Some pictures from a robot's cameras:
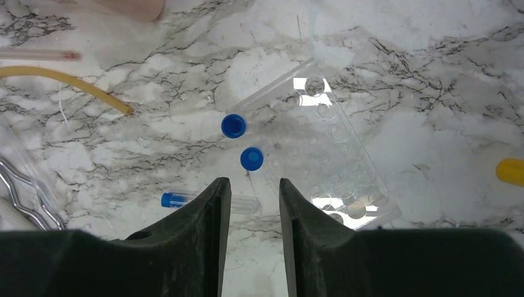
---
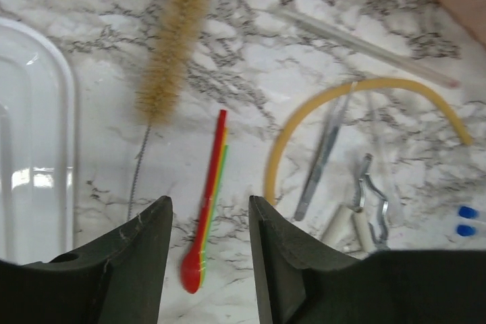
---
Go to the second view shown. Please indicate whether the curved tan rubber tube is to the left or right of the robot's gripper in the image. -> Right.
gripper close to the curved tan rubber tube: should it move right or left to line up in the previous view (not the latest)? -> Left.
